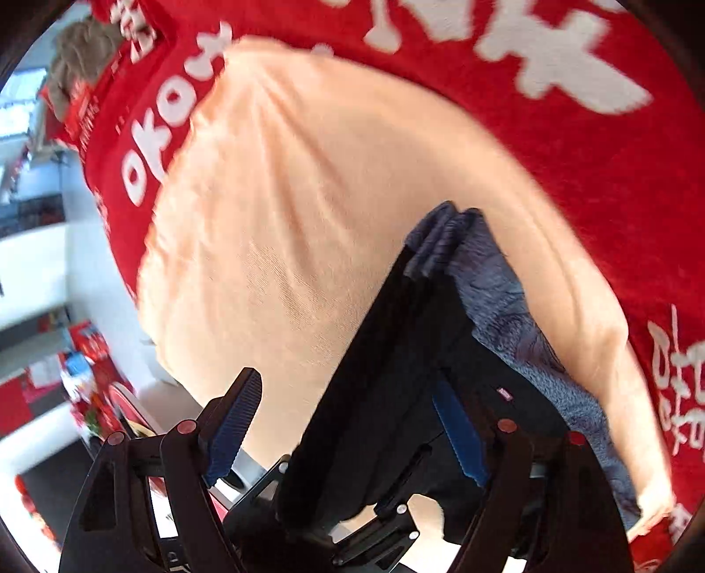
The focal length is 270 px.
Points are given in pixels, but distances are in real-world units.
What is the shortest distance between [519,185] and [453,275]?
0.301 ft

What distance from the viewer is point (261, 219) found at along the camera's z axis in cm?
24.8

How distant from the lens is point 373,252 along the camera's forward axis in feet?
0.732

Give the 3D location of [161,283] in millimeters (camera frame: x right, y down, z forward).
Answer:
(-268, -23, 329)

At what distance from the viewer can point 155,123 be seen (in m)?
0.288

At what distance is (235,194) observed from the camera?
0.253 metres

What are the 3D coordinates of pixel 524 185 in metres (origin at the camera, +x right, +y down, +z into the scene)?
(0.137, -0.087, 0.161)

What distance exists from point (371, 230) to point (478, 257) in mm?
89

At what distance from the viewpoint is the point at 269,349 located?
0.917 ft

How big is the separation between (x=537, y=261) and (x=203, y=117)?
0.397 meters

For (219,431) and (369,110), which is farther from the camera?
(369,110)

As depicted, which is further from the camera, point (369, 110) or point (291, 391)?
point (291, 391)

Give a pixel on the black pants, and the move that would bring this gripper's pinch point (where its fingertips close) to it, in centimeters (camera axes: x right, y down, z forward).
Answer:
(397, 353), offset (3.5, 0.1, 5.7)

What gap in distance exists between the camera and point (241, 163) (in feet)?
0.799

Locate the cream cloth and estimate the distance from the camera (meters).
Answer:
(309, 221), 0.234 meters

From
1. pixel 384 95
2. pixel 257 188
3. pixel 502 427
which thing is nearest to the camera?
pixel 502 427

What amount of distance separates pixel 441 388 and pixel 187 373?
0.401m

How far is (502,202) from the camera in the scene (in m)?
0.177

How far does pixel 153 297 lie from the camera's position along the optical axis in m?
0.347

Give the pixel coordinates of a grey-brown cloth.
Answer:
(84, 49)
